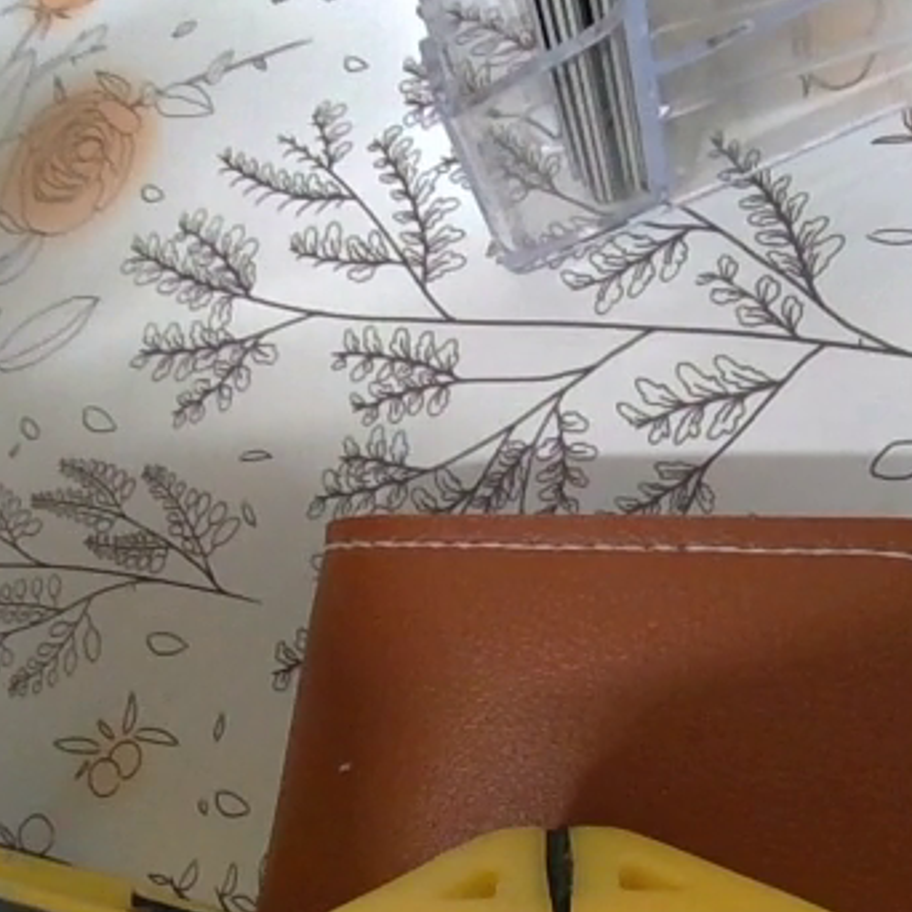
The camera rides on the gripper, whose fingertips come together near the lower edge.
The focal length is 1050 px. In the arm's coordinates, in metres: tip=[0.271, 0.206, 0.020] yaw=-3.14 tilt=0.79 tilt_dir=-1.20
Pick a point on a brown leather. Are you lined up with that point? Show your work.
Brown leather: pixel (734, 689)
Where the gripper would land if lowered vertically: (620, 869)
Error right in the image ~ 0.016 m
Error up in the image ~ 0.016 m
Image right, in the arm's axes = (cos(yaw), sin(yaw)) = (cos(-3.14), sin(-3.14)) = (-1.000, -0.002)
Image up, in the arm's axes = (-sin(yaw), cos(yaw)) = (0.002, -1.000)
Move = error right * image right + error up * image up = 0.016 * (-1.000, -0.002) + 0.016 * (0.002, -1.000) = (-0.016, -0.016) m
Target = tip + move = (0.271, 0.206) + (-0.016, -0.016) = (0.255, 0.190) m
Length of the move = sqrt((-0.016)**2 + (-0.016)**2) = 0.023 m
Lined up (within 0.02 m)? 0.023 >= 0.02, so no
